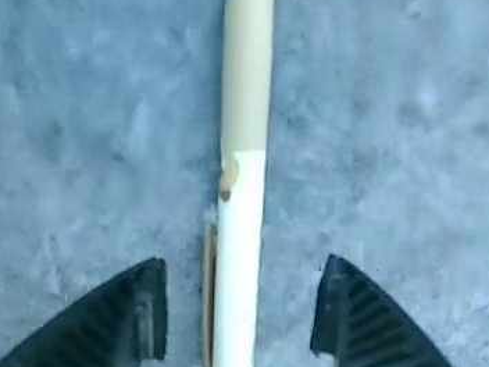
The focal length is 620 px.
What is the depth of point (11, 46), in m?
0.148
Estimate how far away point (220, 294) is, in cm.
16.4
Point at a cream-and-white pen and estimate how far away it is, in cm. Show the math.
Pixel: (243, 146)
Edges: (219, 132), (267, 135)
Size in the image = √((267 - 219)² + (135 - 132)²) = 48 px
Physical size ≈ 1.1 cm
Depth = focal length × physical size / size in the image = 620 × 1.1 / 48 = 14.2 cm
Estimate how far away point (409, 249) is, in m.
0.165
